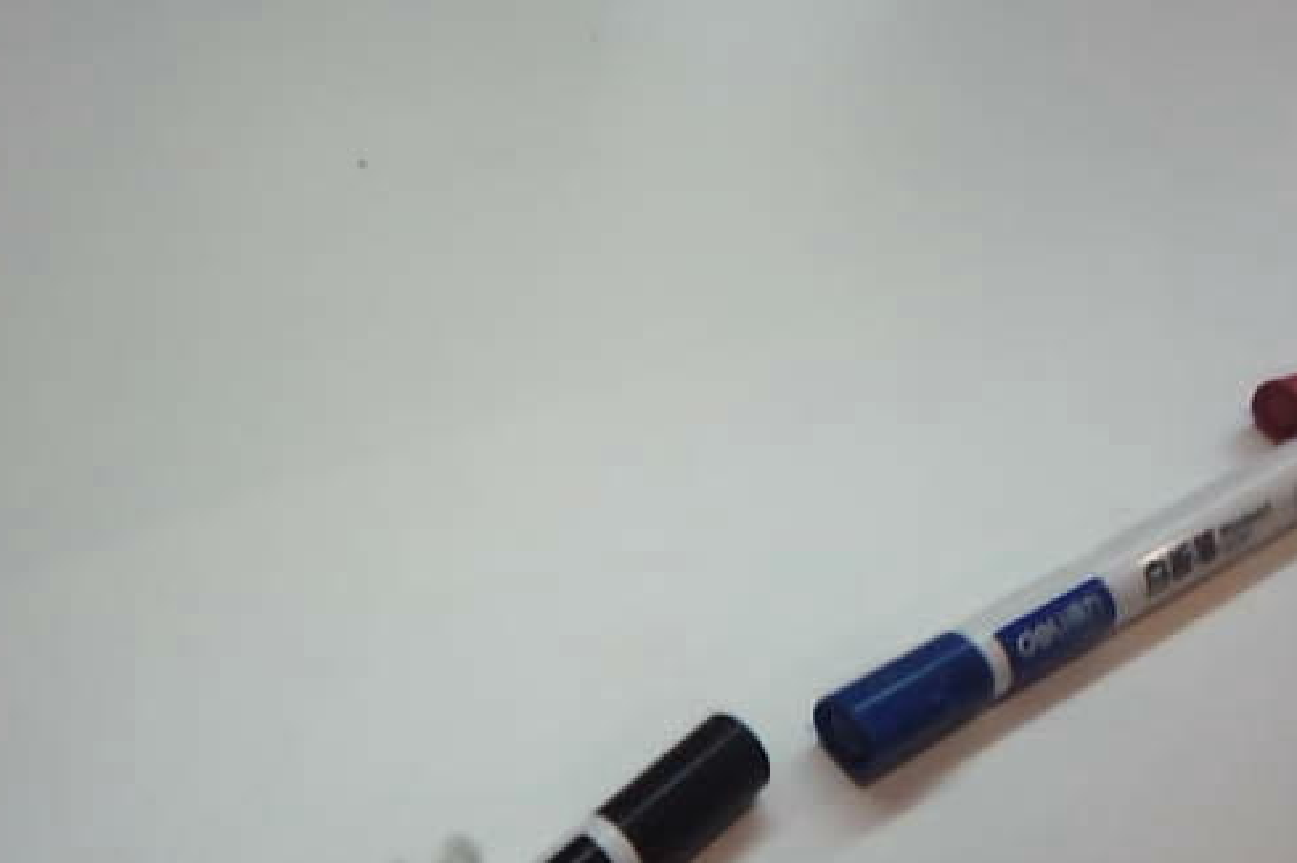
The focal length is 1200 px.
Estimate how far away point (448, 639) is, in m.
0.241
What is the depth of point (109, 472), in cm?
27.7
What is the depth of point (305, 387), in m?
0.299
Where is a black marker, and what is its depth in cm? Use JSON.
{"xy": [694, 790], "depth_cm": 20.5}
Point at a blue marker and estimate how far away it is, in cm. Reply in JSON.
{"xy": [925, 694], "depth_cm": 21.7}
